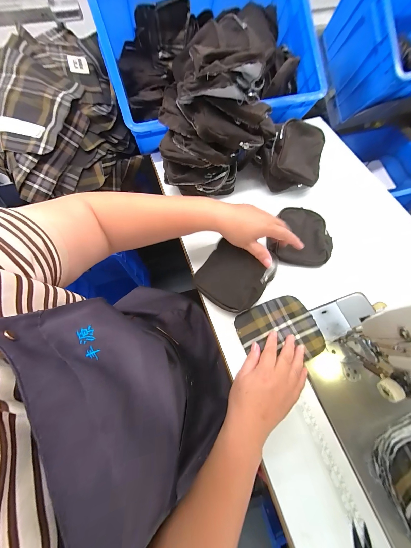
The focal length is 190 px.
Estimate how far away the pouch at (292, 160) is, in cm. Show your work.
Edge pixels: (292, 119), (292, 187)
Actual span ≈ 16.1 cm
Apparent span = 187 - 119 = 68 px
Depth = focal length * actual span / apparent span = 190 * 16.1 / 68 = 45.0 cm
